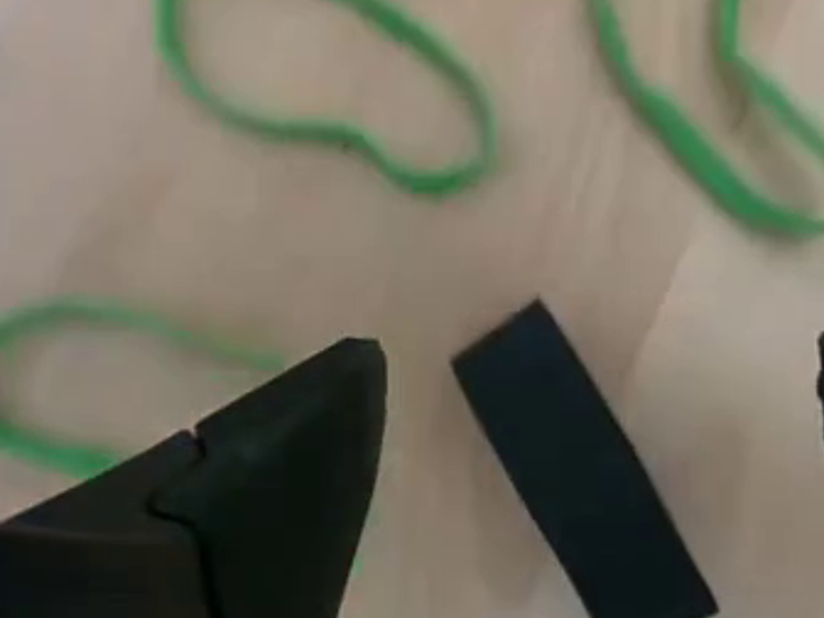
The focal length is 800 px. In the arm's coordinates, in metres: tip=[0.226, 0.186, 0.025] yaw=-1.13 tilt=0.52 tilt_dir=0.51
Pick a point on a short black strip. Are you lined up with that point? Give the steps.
Short black strip: pixel (570, 481)
Where the gripper would land: (591, 361)
Error right in the picture: about -0.004 m
Error up in the picture: about -0.021 m
Picture right, in the arm's axes = (cos(yaw), sin(yaw)) = (cos(-1.13), sin(-1.13)) = (0.427, -0.904)
Picture up, in the arm's axes = (-sin(yaw), cos(yaw)) = (0.904, 0.427)
Move = error right * picture right + error up * picture up = -0.004 * (0.427, -0.904) + (-0.021) * (0.904, 0.427) = (-0.021, -0.005) m
Target = tip + move = (0.226, 0.186) + (-0.021, -0.005) = (0.205, 0.181) m
Length of the move = sqrt((-0.021)^2 + (-0.005)^2) = 0.022 m
Lined up (within 0.02 m)? 0.022 >= 0.02, so no
